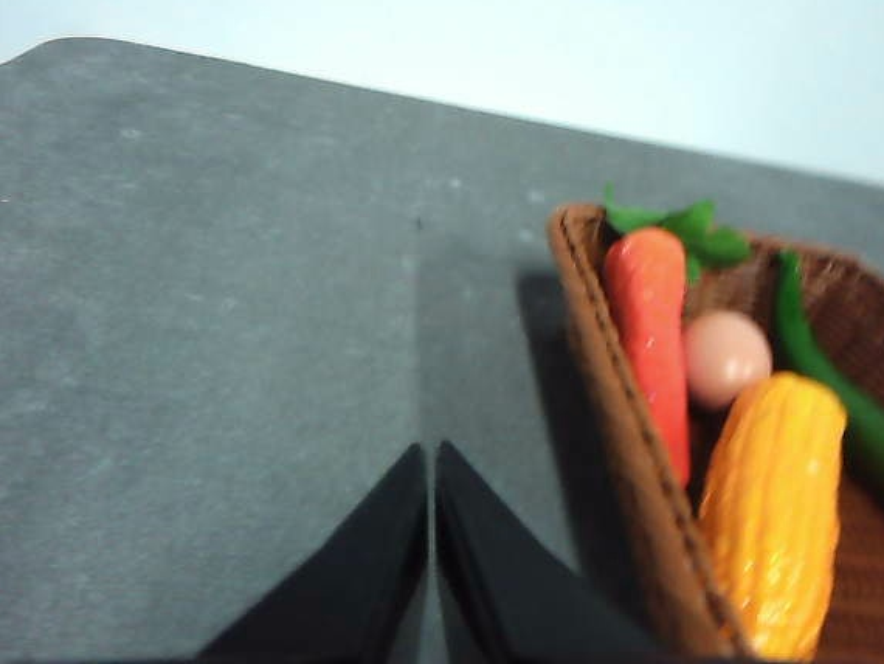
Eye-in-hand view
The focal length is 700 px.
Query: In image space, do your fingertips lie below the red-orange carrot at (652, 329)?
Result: yes
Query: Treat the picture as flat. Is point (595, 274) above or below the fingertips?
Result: above
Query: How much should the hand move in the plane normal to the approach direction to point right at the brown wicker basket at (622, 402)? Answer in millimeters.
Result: 68 millimeters right, 55 millimeters down
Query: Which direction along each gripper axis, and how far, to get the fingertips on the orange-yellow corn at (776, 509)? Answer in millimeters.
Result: 115 millimeters right, 81 millimeters down, 92 millimeters forward
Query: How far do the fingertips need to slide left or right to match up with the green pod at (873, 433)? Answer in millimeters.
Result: 195 millimeters right
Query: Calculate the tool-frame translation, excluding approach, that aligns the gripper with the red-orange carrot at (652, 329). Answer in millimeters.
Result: 100 millimeters right, 59 millimeters down
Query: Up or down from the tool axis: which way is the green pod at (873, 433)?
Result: down
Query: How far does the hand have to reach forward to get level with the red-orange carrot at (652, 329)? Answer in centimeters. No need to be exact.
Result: 19 centimeters
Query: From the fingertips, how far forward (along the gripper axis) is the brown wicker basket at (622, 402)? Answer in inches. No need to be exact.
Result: 5 inches
